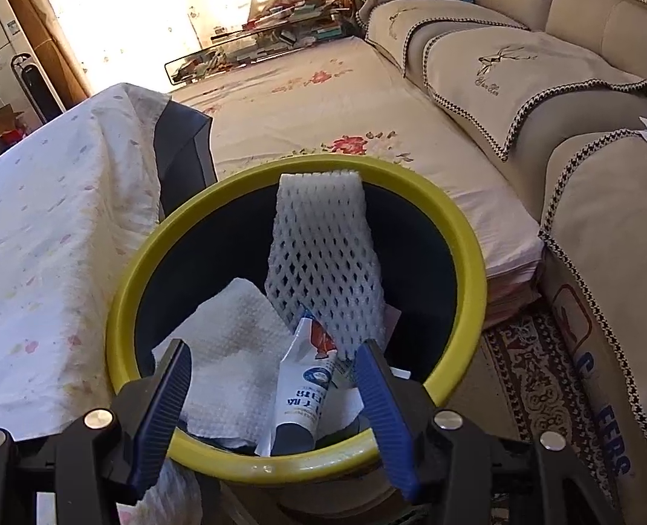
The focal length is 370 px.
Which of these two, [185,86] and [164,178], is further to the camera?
[185,86]

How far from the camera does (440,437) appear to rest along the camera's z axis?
0.073 meters

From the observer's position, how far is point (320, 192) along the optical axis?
0.262m

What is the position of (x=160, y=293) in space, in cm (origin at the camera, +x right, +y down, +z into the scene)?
(-12.1, 2.4, 25.8)

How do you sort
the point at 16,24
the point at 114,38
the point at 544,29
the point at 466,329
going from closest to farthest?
the point at 466,329, the point at 544,29, the point at 16,24, the point at 114,38

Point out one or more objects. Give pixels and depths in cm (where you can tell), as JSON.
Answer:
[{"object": "beige sofa", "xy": [548, 60], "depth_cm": 74.2}, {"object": "white foam net", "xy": [324, 254]}, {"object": "patterned rug", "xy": [536, 374], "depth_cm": 76.3}, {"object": "paper towel", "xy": [227, 351], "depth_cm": 24.8}, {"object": "yellow-rimmed dark trash bin", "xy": [458, 225], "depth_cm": 21.0}, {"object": "white tube", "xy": [305, 387], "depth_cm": 19.7}]

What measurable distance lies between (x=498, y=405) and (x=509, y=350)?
145mm

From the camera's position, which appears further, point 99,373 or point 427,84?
point 427,84

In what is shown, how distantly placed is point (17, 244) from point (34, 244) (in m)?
0.032

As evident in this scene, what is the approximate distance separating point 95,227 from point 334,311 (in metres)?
0.188

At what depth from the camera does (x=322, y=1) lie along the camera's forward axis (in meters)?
2.035

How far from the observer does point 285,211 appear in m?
0.268

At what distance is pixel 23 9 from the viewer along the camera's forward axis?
1.551 m

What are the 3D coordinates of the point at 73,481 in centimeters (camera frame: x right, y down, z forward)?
(-4.4, 4.2, 4.8)

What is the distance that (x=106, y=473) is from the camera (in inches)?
2.21

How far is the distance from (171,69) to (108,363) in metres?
2.581

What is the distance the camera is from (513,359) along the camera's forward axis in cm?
80.6

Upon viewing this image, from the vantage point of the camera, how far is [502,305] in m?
0.813
